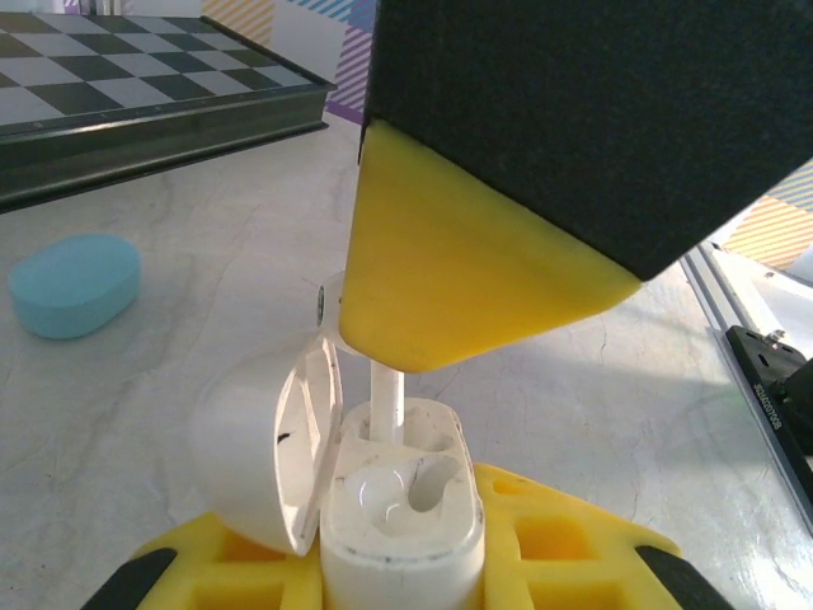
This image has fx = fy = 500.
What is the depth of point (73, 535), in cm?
17.0
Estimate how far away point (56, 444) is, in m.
0.19
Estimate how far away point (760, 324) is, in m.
0.48
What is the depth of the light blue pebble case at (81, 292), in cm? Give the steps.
Real span ~ 4.7 cm
Endpoints: (57, 243), (99, 329)
Span in pixels = sqrt((99 - 57)**2 + (329 - 243)**2) = 96 px
Depth = focal length * real span / span in pixels = 500 * 4.7 / 96 = 24.5 cm
